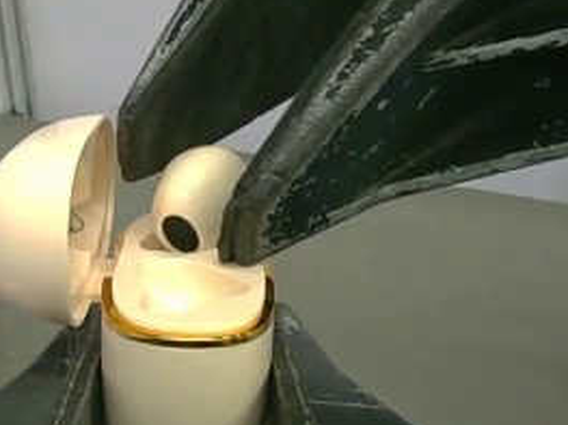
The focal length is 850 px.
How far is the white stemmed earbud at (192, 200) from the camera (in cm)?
13.1
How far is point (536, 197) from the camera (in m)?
0.81
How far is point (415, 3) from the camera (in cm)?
10.9
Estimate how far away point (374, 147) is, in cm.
12.1
